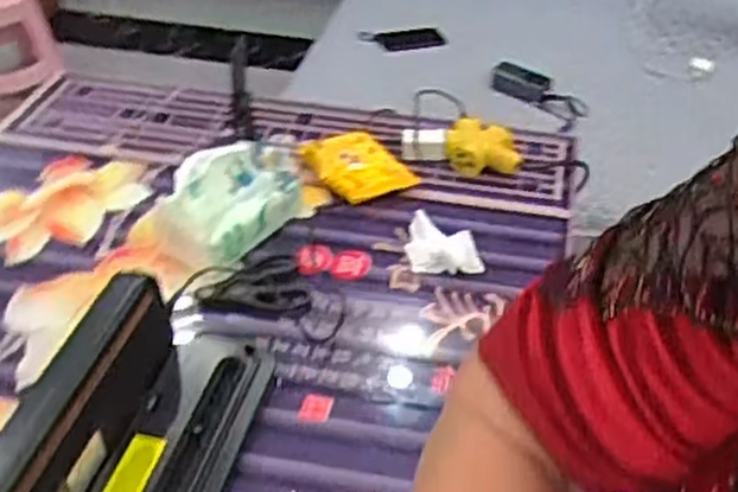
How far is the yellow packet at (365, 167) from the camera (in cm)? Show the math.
Endpoints: (297, 149), (419, 182)
Real size ≈ 16.6 cm
Size in the image = √((419 − 297)² + (182 − 149)²) = 126 px
Focal length ≈ 850 px
Depth = focal length × real size / size in the image = 850 × 16.6 / 126 = 112.0 cm
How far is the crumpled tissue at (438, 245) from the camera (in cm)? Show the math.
Endpoints: (403, 251), (478, 251)
Real size ≈ 8.8 cm
Size in the image = 478 − 403 = 75 px
Depth = focal length × real size / size in the image = 850 × 8.8 / 75 = 99.7 cm
